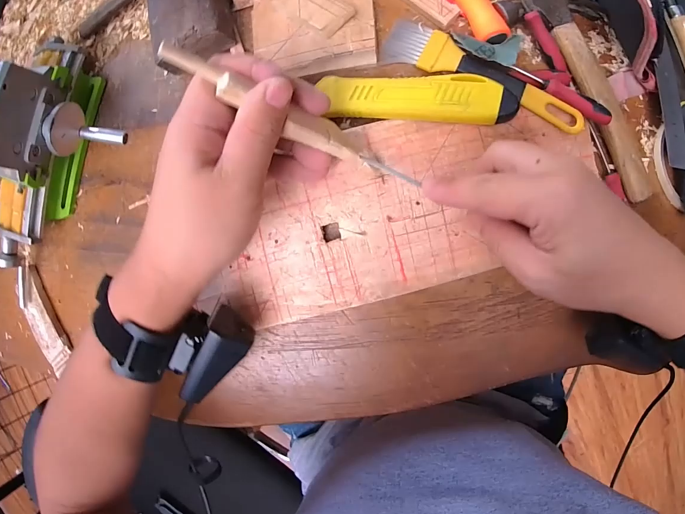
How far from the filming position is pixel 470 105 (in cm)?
21.0

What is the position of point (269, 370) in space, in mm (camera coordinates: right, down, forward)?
(-57, 86, 266)

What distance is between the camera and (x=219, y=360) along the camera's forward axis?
0.214 metres

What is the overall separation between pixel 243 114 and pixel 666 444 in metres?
1.717

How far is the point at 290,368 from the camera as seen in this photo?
0.867 feet

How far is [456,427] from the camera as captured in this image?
0.308 metres

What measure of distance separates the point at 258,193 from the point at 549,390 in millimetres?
413

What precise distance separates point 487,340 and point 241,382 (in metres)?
0.190

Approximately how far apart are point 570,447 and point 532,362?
1.098 metres

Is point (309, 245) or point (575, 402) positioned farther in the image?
point (575, 402)

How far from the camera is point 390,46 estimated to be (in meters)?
0.232

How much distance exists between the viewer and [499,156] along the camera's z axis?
18.8 cm

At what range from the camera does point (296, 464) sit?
449mm

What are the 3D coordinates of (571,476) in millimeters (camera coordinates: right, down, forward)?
(175, 182, 213)

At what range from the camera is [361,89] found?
0.224 metres

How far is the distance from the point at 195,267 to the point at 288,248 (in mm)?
81

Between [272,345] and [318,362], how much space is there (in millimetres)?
37

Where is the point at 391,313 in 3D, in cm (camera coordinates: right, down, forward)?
(3.4, 4.0, 25.3)

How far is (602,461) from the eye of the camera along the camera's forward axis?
2.981 feet
